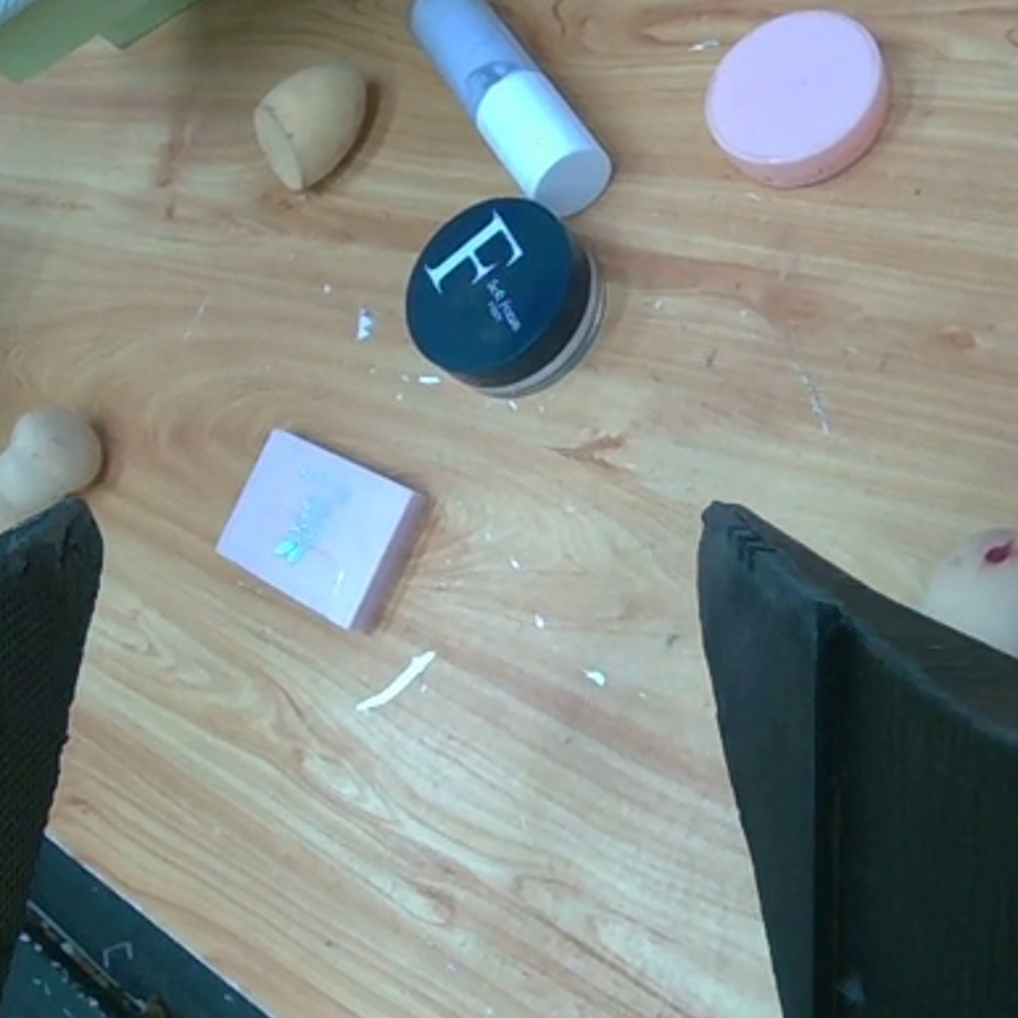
<question>If the box drawn around the pink round disc is expanded until it covers the white tube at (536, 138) too, which vertical edge of the box stays where it was, the right or left one?</question>
<answer>right</answer>
<question>If the arm must stay on the far side of the white tube from the pink round disc, which side of the white tube should it be on, left or right?</question>
<answer>left</answer>
